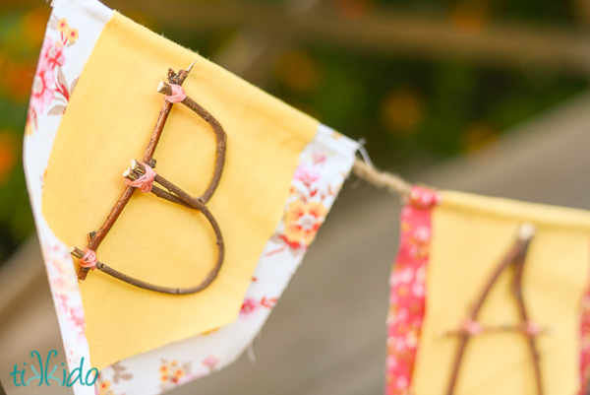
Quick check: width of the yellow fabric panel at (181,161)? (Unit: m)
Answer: Looks like 0.134 metres.
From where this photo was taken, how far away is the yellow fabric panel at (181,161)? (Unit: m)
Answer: The depth is 0.265 metres.
